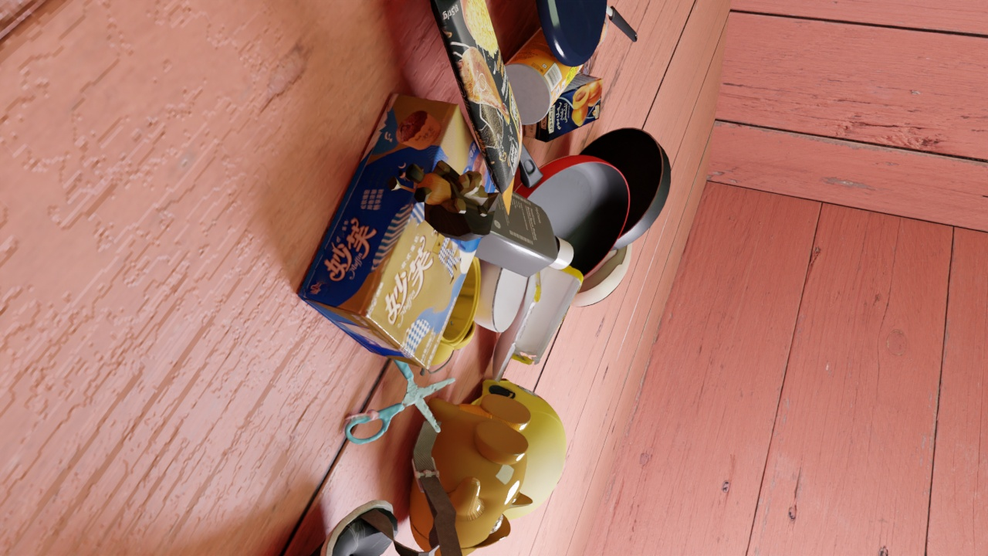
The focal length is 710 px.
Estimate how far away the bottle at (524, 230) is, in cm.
81.5
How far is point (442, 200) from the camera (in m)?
0.526
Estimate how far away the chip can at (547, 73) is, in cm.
88.2
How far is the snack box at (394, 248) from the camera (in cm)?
65.1
